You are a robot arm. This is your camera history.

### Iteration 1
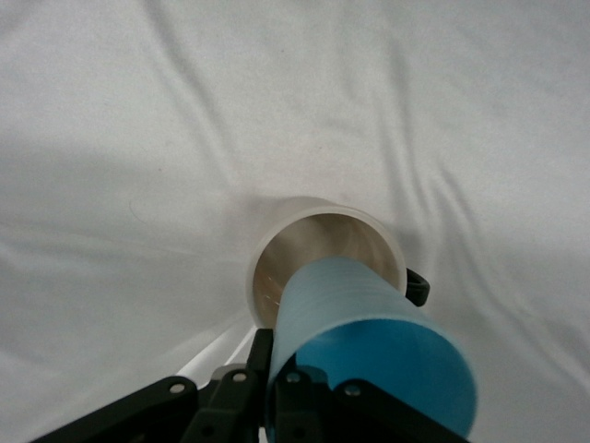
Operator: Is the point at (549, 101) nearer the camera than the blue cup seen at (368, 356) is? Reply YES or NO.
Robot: NO.

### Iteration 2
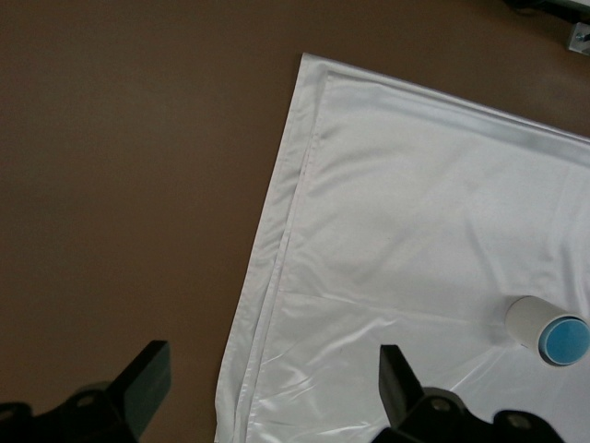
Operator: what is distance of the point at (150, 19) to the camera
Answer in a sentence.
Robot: The range from the camera to the point at (150, 19) is 0.513 metres.
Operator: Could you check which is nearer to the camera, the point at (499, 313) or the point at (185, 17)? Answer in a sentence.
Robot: In this photo, of the point at (499, 313) and the point at (185, 17), the one closer to the camera is the point at (185, 17).
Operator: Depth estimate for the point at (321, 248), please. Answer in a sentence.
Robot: Seen from the camera, the point at (321, 248) lies at a depth of 0.588 metres.
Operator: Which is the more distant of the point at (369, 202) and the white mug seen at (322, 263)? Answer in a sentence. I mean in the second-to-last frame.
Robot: Of the point at (369, 202) and the white mug seen at (322, 263), the one farther from the camera is the point at (369, 202).
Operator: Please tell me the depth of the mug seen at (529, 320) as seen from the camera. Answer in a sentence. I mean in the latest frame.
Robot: The mug seen at (529, 320) is at a depth of 0.583 metres.
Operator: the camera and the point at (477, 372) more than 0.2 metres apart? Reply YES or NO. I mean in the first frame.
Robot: YES.
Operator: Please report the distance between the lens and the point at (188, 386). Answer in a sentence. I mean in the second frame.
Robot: Relative to the camera, the point at (188, 386) sits at a depth of 0.617 metres.
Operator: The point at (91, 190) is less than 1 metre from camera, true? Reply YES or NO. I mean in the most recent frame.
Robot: YES.
